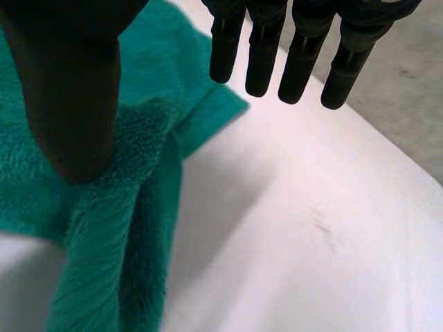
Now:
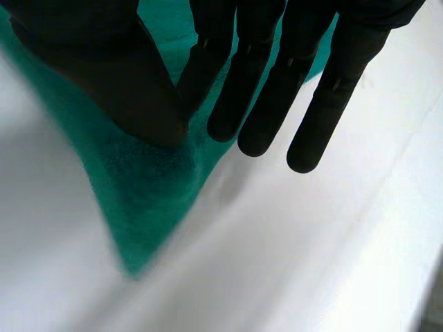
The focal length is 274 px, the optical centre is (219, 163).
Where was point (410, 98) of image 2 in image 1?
[383, 230]
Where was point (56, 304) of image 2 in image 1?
out of view
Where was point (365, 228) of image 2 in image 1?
out of view
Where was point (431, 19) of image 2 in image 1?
[360, 133]
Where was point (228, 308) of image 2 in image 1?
out of view
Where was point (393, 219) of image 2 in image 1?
out of view
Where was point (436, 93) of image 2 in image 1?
[401, 208]
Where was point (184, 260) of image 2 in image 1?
out of view
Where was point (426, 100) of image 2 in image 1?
[397, 223]
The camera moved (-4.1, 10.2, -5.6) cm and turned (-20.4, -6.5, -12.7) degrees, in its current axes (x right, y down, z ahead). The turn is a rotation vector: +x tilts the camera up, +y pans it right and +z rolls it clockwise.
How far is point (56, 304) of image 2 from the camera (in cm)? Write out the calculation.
Same point in image 1: out of view, so can't triangulate
Depth ≈ 14.1 cm
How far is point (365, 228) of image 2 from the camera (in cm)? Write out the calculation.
Same point in image 1: out of view, so can't triangulate
Depth ≈ 27.1 cm
